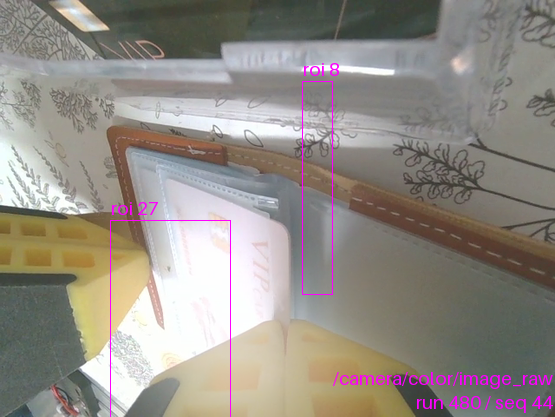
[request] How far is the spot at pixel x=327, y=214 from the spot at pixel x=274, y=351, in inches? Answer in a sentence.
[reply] As the crow flies, the spot at pixel x=327, y=214 to the spot at pixel x=274, y=351 is 1.4 inches.
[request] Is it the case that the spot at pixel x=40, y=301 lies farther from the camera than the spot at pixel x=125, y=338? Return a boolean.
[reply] false
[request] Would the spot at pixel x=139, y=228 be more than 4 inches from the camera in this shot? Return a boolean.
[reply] true
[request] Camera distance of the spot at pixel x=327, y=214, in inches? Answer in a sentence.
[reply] The spot at pixel x=327, y=214 has a depth from the camera of 3.5 inches.
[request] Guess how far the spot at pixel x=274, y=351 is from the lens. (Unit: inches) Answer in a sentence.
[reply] The range from the camera to the spot at pixel x=274, y=351 is 2.9 inches.
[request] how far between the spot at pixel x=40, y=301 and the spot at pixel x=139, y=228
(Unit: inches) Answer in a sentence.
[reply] The vector from the spot at pixel x=40, y=301 to the spot at pixel x=139, y=228 has a length of 1.8 inches.
